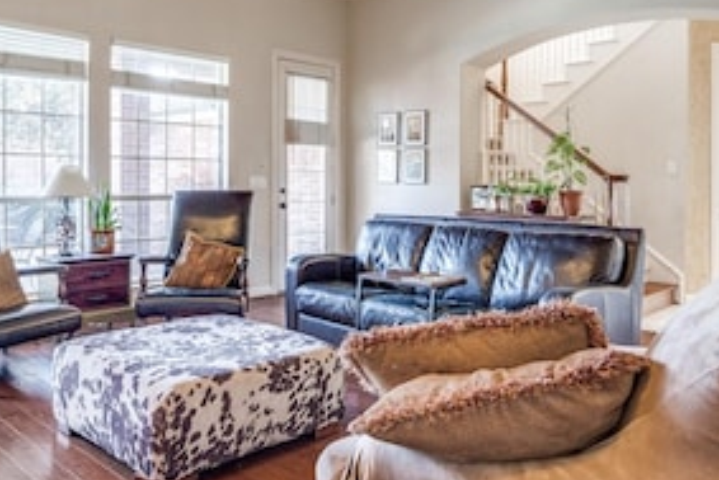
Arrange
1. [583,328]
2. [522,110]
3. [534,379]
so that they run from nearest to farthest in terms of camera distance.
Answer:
[534,379] → [583,328] → [522,110]

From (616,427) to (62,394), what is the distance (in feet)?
7.85

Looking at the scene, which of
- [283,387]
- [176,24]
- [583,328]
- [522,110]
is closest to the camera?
[583,328]

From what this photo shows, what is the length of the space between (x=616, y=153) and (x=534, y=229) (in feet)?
9.83

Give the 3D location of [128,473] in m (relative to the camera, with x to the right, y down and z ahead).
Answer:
(-0.92, 0.90, 2.61)

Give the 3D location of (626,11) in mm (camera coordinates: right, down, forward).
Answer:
(2003, -1748, 4891)

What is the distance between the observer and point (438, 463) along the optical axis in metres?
1.52

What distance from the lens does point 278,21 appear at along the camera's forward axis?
621cm

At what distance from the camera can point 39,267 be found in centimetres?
396

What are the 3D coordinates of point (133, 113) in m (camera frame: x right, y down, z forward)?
(-1.90, -1.07, 5.24)

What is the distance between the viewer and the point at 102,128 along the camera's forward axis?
4.99 metres

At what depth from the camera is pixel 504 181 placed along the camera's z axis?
634 cm

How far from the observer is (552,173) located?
622 centimetres

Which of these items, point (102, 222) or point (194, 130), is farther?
point (194, 130)

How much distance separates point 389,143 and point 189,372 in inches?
172

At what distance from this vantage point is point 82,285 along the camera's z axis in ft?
14.3

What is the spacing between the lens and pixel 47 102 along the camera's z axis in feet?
15.5

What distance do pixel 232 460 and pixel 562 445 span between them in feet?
5.46

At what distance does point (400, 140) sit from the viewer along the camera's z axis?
645 centimetres

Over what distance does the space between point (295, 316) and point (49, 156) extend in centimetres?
224

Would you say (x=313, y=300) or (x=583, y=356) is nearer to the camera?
(x=583, y=356)

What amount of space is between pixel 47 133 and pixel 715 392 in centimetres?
476

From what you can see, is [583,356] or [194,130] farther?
[194,130]
